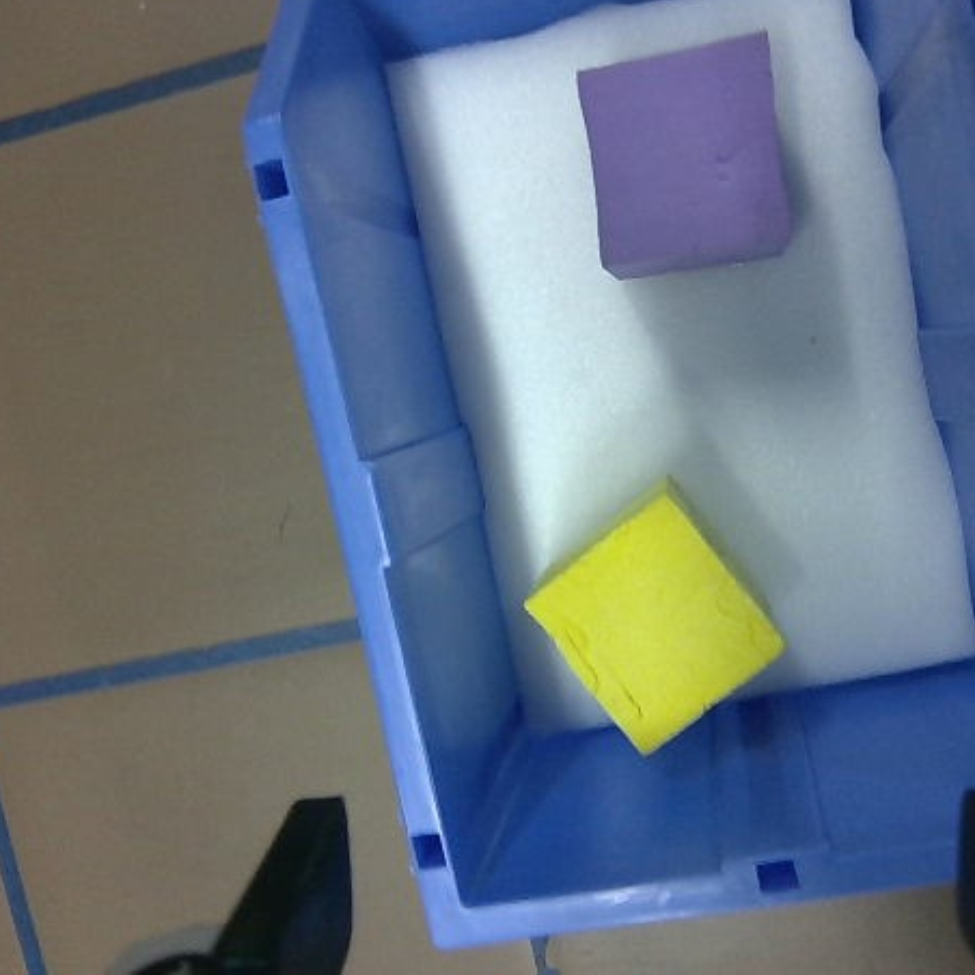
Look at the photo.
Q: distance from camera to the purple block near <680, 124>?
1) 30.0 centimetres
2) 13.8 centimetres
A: 1) 30.0 centimetres
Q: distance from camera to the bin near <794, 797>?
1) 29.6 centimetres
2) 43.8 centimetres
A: 1) 29.6 centimetres
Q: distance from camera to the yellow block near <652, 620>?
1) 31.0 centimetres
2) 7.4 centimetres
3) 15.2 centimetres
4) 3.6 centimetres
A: 1) 31.0 centimetres
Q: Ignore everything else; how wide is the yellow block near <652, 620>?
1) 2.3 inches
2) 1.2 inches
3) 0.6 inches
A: 1) 2.3 inches
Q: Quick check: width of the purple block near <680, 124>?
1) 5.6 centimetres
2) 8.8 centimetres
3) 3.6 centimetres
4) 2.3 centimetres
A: 1) 5.6 centimetres
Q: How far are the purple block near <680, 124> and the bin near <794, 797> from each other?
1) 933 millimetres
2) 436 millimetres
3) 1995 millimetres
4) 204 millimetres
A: 4) 204 millimetres
